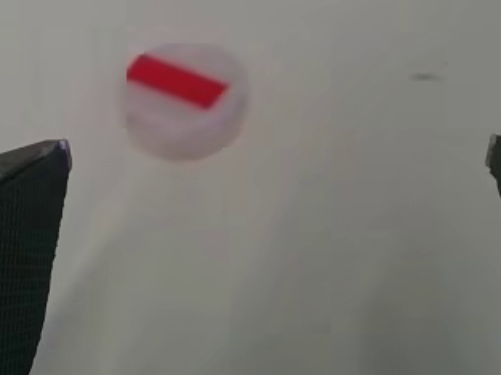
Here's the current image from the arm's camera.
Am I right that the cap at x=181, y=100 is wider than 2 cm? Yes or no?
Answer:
Yes
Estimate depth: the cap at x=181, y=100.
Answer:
Along the camera's viewing axis, the cap at x=181, y=100 is 17 cm out.
